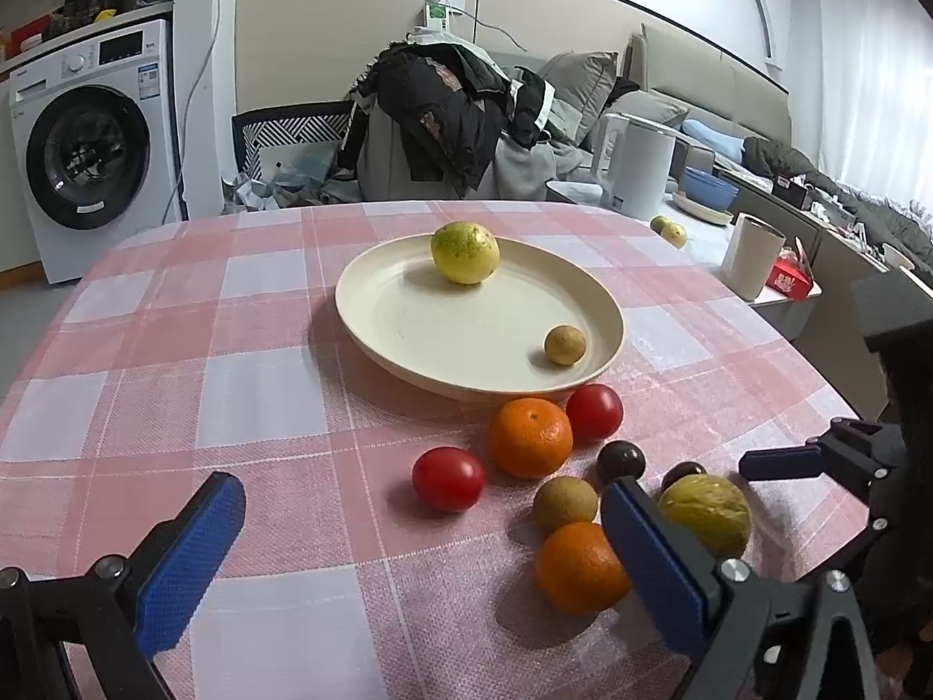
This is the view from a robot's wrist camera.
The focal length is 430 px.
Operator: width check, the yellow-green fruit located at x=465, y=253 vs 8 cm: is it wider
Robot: No.
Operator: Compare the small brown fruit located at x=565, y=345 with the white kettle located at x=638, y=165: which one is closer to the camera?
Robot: The small brown fruit.
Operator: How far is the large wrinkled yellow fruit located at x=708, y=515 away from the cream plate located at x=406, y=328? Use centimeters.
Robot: 21.5 cm.
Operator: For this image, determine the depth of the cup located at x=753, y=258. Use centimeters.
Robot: 54.6 cm.
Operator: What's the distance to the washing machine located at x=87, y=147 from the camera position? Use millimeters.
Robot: 1025 mm.
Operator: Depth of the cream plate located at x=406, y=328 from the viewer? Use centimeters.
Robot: 28.8 cm.
